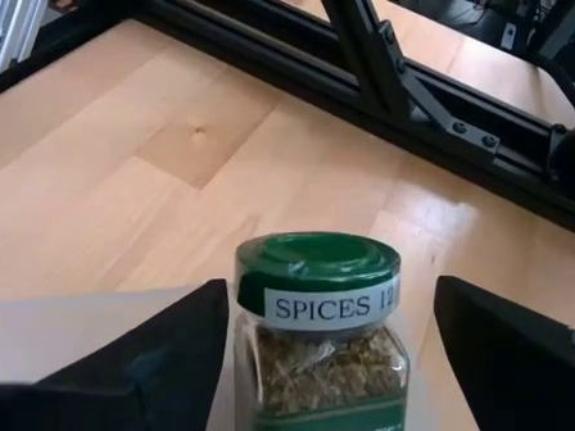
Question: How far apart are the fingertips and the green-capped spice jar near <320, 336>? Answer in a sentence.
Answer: The distance separating the green-capped spice jar near <320, 336> from the fingertips is 0.9 centimetres.

